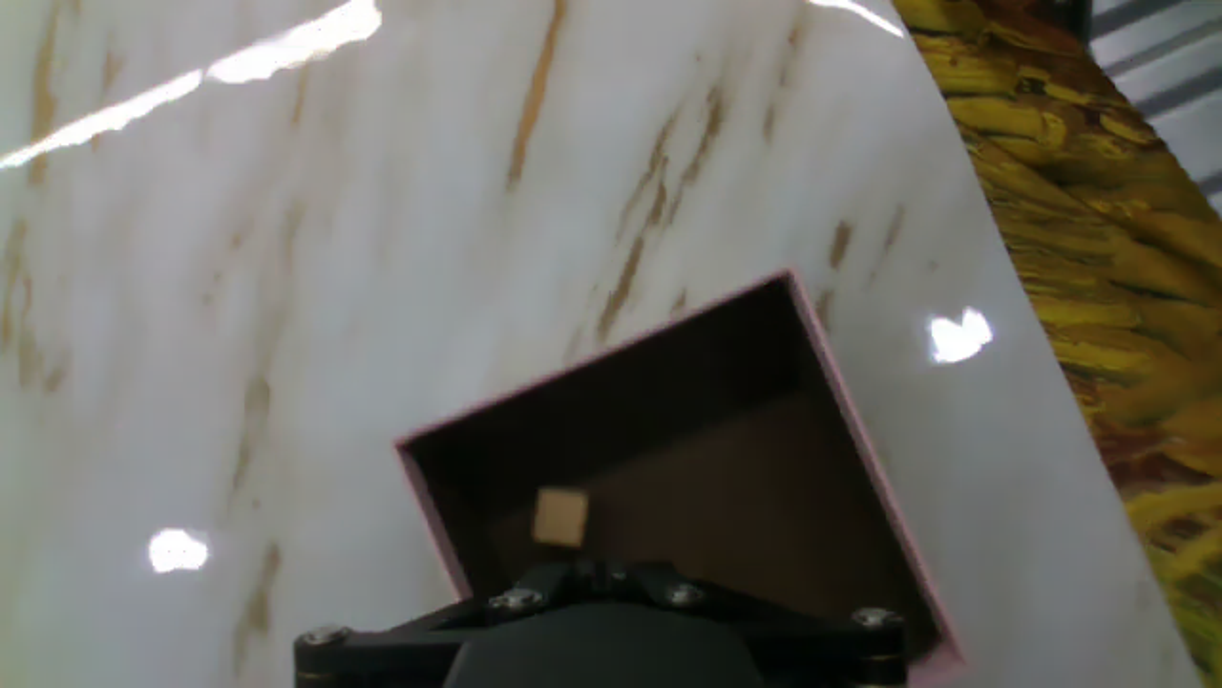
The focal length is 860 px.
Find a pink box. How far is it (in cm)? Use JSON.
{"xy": [701, 429], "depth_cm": 34.8}
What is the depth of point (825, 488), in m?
0.346
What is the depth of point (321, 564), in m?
0.352
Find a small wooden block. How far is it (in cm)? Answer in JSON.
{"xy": [562, 507], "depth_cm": 32.9}
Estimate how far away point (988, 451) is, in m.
0.347
